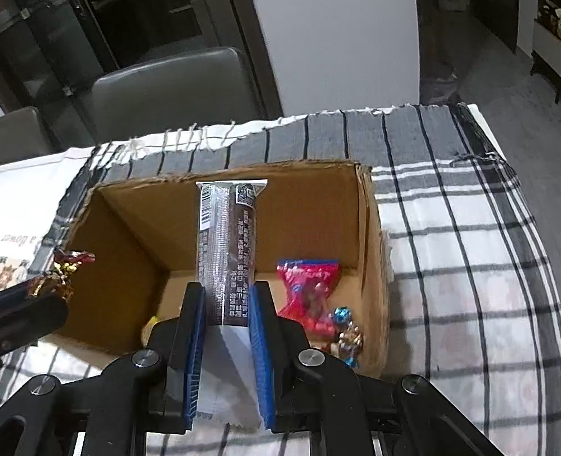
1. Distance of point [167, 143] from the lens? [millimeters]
569mm
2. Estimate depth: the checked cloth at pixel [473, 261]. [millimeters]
325mm
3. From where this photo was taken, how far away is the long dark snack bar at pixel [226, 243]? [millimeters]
131mm
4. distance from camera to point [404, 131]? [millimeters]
472mm
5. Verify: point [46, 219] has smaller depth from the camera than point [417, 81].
Yes
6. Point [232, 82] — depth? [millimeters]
566mm
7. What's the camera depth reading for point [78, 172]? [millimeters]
579mm
